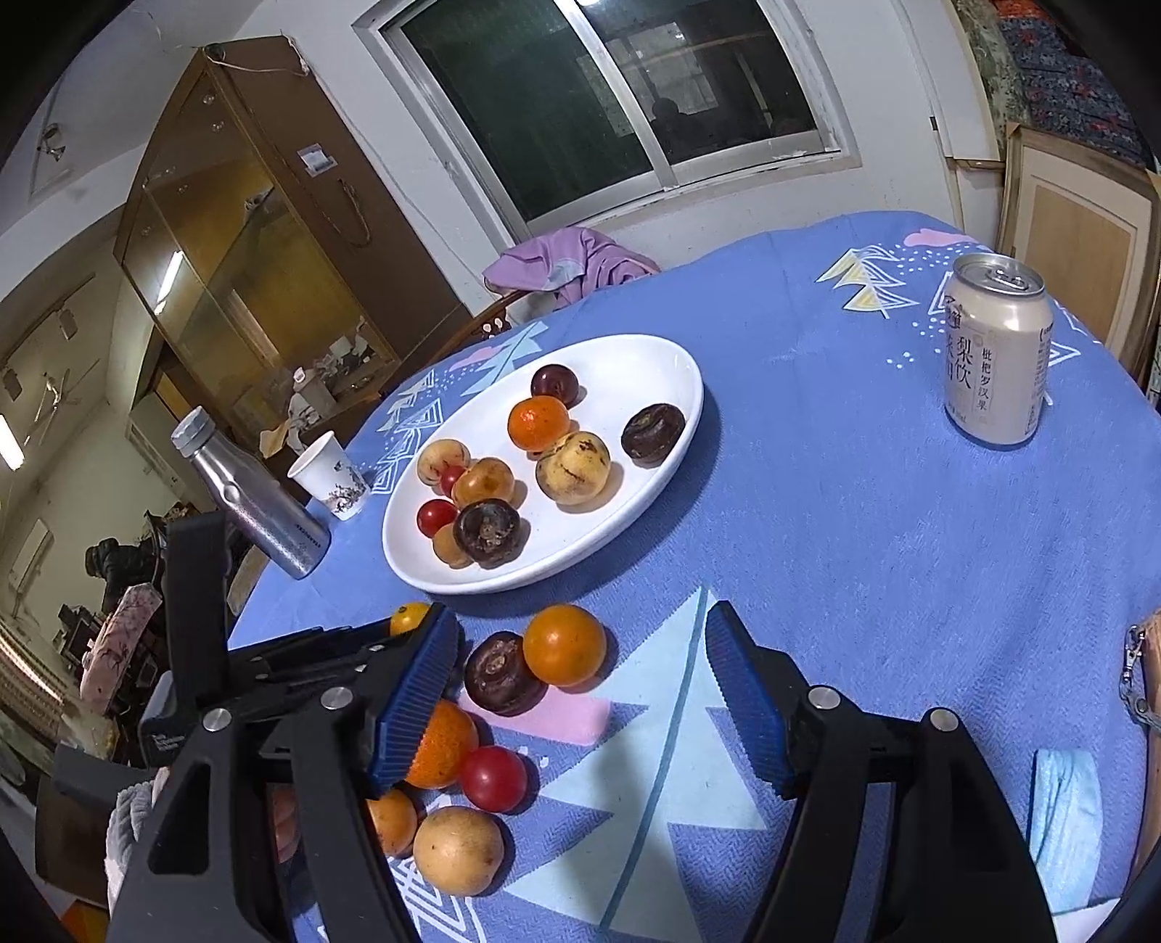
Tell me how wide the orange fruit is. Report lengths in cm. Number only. 3.8
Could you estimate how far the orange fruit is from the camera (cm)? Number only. 18.3
